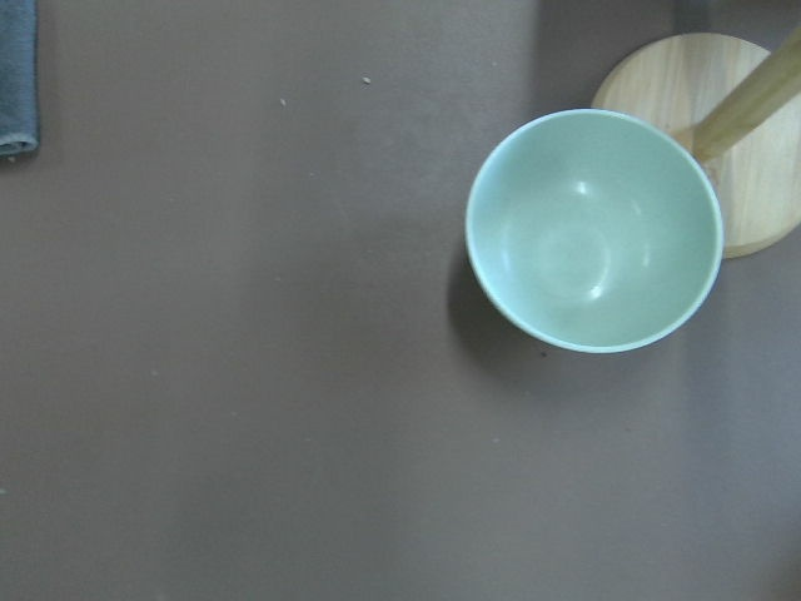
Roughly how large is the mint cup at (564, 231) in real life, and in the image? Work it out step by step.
Actual span ~ 13.3 cm
Edge pixels: (466, 231), (722, 231)
Span in pixels = 722 - 466 = 256 px
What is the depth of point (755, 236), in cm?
34.7
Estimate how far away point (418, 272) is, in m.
0.358
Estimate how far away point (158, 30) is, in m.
0.392
